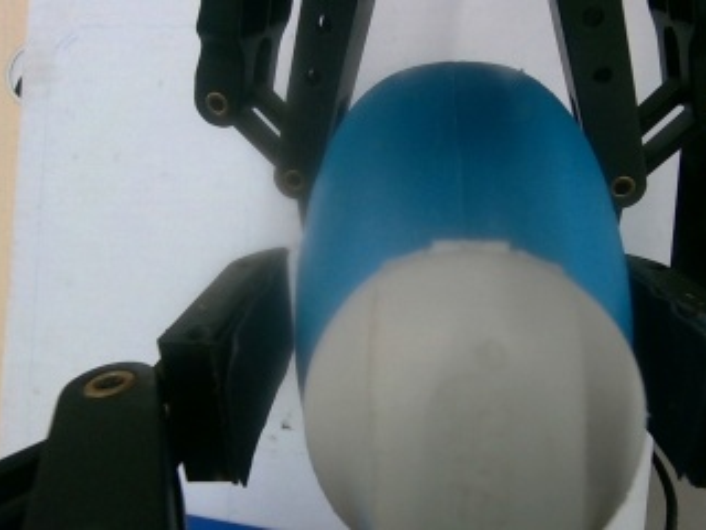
Prompt: Between the white cap at <473, 374> and the spot at <263, 502>, which is further from where the shot was taken? Tell me briefly.
Response: the spot at <263, 502>

Prompt: Would you say the spot at <486, 449> lies more than 6 centimetres from where the camera is?
Response: no

Prompt: Quick check: how far is the spot at <356, 416> from the white cap at <473, 374> (centimetres)? Answer in a sentence.
Response: It's about 1.2 centimetres.

Prompt: depth from camera for the spot at <647, 32>
(in centimetres) Tell me briefly.
Response: Somewhere near 30.7 centimetres.

Prompt: camera to the spot at <254, 202> distance pls
(in centimetres) Tell me briefly.
Response: Roughly 36.9 centimetres from the viewpoint.

Prompt: Where along the depth axis is the spot at <356, 416>, counting from the camera (centimetres)? Tell me briefly.
Response: Maybe 4.5 centimetres.

Prompt: Quick one: depth of the spot at <252, 250> (centimetres)? Answer in a sentence.
Response: I'd say 37.0 centimetres.

